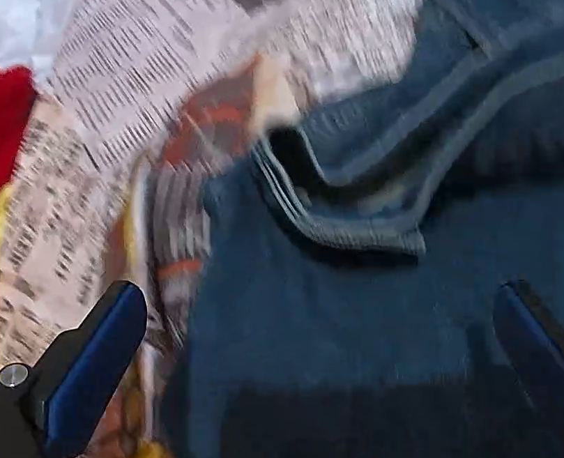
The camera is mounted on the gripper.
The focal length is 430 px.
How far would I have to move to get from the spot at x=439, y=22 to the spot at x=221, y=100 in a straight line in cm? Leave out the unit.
13.8
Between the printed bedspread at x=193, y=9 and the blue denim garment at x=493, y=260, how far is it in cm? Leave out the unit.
31.3
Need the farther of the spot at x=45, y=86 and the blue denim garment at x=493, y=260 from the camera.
spot at x=45, y=86
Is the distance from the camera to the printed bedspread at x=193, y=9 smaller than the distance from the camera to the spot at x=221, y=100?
No.
